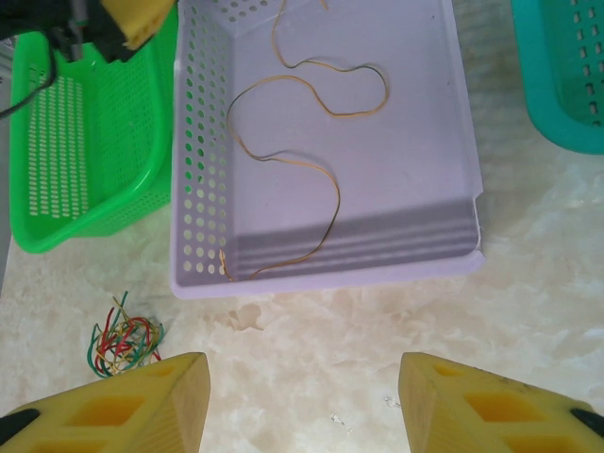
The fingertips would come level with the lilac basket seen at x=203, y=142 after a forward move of 31.7cm.
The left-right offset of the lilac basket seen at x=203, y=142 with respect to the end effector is 10.1cm to the left.
